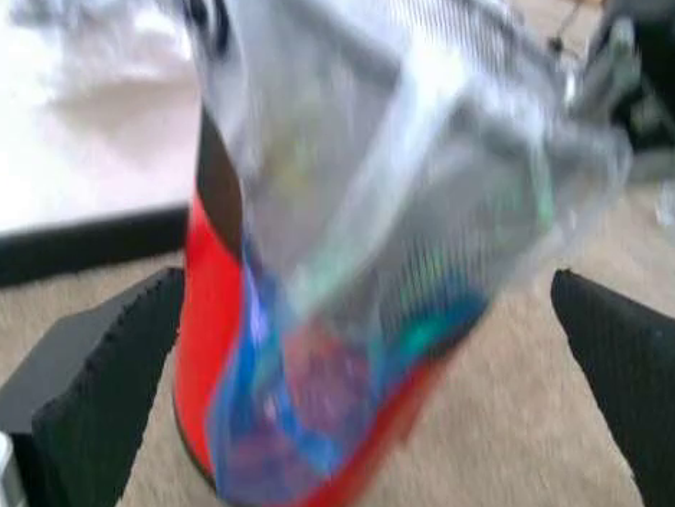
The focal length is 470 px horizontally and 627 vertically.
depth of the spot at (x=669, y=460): 0.088 m
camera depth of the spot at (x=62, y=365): 0.081 m
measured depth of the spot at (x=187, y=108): 0.536 m
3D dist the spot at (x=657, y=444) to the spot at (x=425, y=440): 0.421 m
